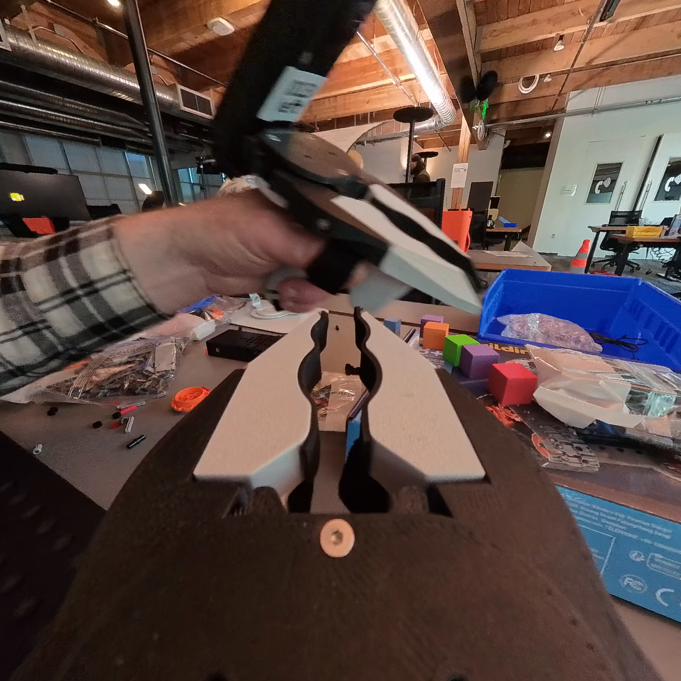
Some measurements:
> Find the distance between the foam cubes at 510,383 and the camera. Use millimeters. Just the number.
226
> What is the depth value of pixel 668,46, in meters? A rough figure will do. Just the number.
3.98
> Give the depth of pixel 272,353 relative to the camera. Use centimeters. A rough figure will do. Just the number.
10
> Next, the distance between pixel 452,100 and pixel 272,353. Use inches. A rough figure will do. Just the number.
261
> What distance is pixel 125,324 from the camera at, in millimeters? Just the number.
217
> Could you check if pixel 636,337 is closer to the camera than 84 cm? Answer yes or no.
Yes.
